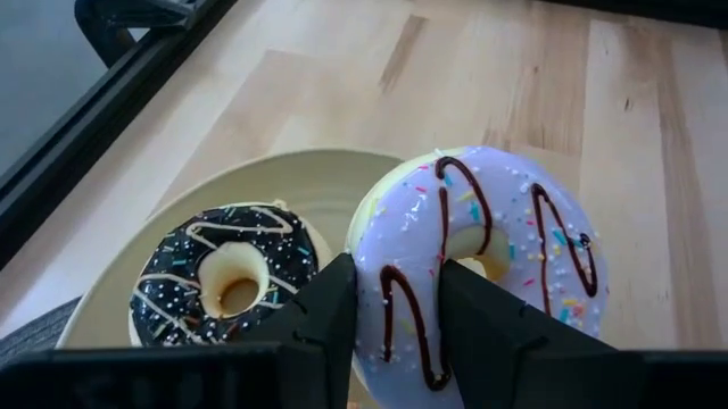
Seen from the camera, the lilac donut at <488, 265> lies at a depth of 10.4 cm.
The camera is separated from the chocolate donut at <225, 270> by 14.8 cm.
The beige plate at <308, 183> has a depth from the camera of 17.9 cm.
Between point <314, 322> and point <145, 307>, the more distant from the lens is point <145, 307>.
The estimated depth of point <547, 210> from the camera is 10.4 cm.
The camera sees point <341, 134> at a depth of 22.5 cm.
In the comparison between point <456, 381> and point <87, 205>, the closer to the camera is point <456, 381>.
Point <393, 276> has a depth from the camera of 9.1 cm.
